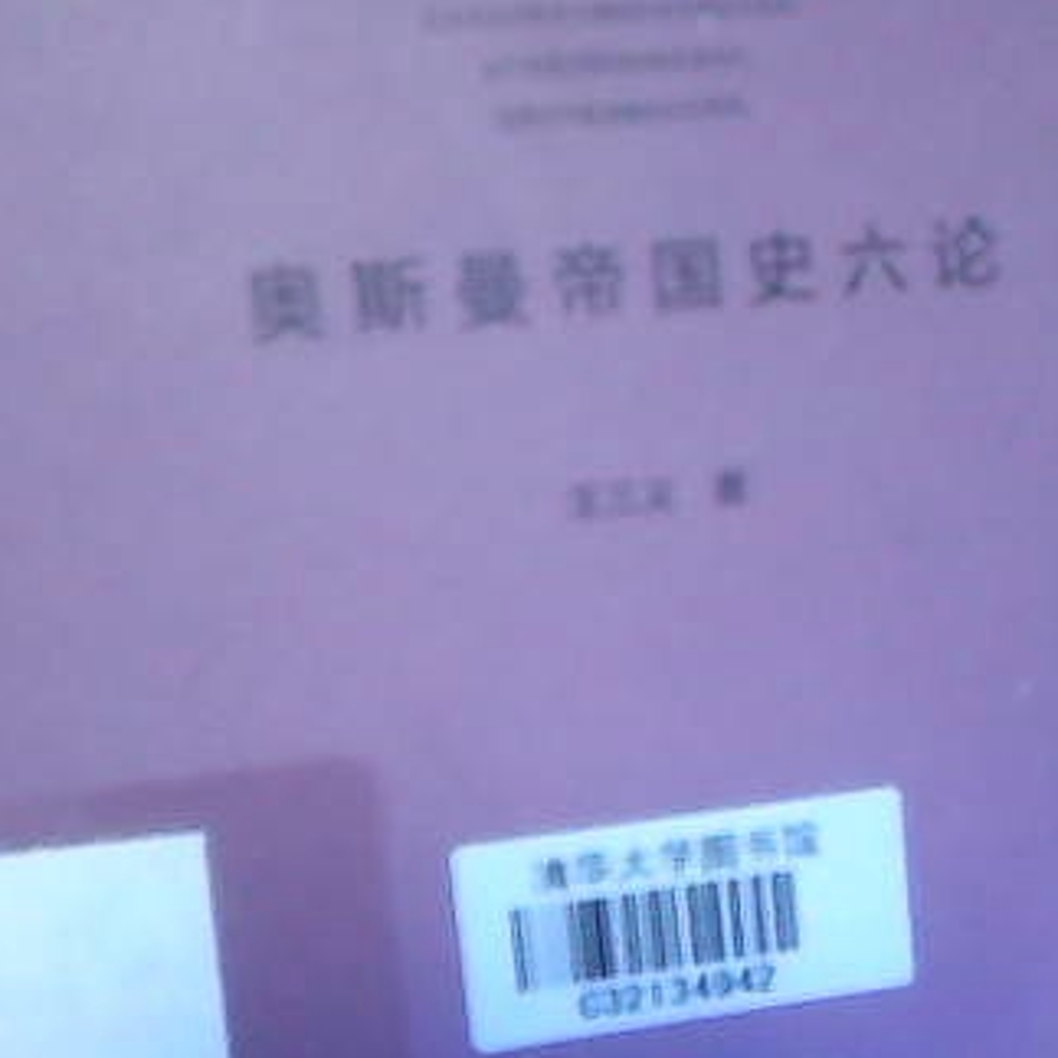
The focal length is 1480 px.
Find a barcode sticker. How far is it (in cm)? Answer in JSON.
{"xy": [627, 928], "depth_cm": 12.4}
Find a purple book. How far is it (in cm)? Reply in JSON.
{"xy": [555, 551], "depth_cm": 12.2}
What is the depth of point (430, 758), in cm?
12.1
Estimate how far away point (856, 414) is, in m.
0.124
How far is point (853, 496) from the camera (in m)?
0.125
